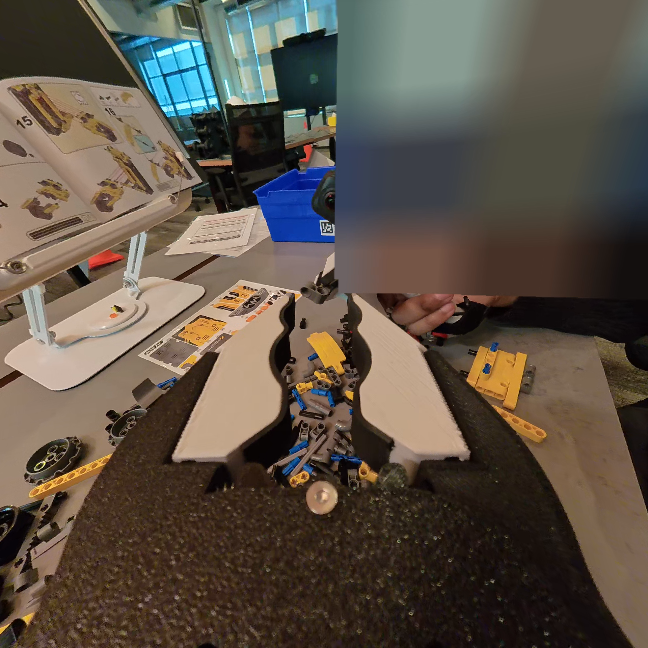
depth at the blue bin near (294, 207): 510mm
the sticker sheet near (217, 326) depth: 368mm
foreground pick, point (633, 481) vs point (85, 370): point (633, 481)
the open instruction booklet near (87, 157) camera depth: 283mm
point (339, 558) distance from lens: 44mm
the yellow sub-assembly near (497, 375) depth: 250mm
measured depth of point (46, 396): 299mm
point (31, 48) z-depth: 265mm
